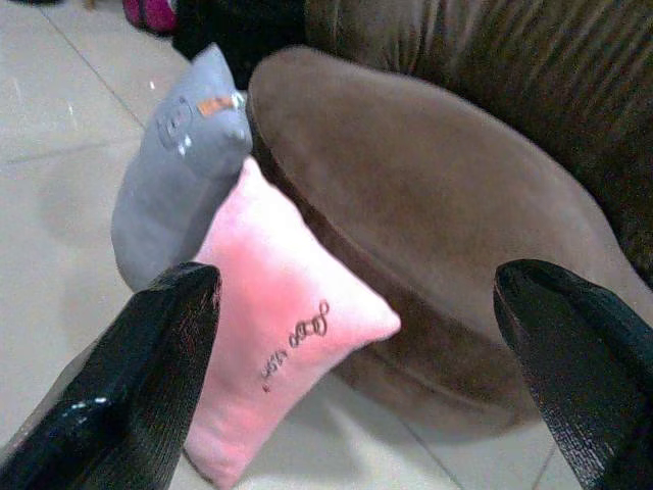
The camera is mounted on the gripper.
- Pixel column 232, row 232 is how far from the camera?
- 507 mm.
- Would pixel column 401, row 34 be farther from the viewpoint than pixel column 434, row 215? Reply YES or NO.
- YES.
- Depth-wise, pixel column 636, row 445 or pixel column 355, row 231: which comes first?
- Pixel column 636, row 445.
- Which is further off, pixel column 589, row 203 or pixel column 520, row 284?
- Pixel column 589, row 203.
